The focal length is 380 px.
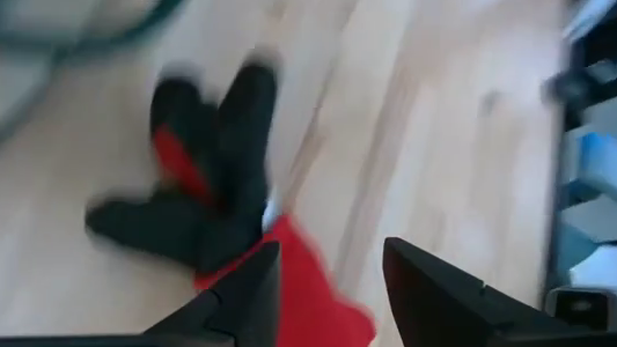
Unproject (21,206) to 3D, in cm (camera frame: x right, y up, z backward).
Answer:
(-13.6, -1.6, -17.1)

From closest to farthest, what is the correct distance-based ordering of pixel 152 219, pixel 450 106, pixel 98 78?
pixel 152 219
pixel 98 78
pixel 450 106

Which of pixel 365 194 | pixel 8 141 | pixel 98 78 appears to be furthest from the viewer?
pixel 365 194

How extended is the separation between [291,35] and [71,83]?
0.470 feet

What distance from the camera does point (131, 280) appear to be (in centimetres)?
18.3

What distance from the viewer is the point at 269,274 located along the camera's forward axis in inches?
3.17

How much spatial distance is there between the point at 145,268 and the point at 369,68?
0.210 metres

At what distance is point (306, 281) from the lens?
16.2 centimetres

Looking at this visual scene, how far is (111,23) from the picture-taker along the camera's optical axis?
0.213m

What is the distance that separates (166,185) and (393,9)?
24.7 centimetres

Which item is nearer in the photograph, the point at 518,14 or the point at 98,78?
the point at 98,78

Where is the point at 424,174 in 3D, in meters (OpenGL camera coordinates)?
(0.087, -0.001, -0.285)

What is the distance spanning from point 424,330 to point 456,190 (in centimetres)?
23.4

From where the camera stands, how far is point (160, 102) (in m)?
0.169

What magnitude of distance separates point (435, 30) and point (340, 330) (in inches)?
10.98

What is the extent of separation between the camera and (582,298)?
27.3 cm

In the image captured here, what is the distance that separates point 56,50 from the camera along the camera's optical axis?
0.645 ft

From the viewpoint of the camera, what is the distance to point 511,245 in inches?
11.91

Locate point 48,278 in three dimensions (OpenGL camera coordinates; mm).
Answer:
(-122, -49, -168)

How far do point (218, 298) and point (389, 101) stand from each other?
24.8 cm

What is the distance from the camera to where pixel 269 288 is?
0.261ft

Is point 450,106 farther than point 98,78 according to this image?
Yes

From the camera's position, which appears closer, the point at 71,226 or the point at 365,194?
the point at 71,226
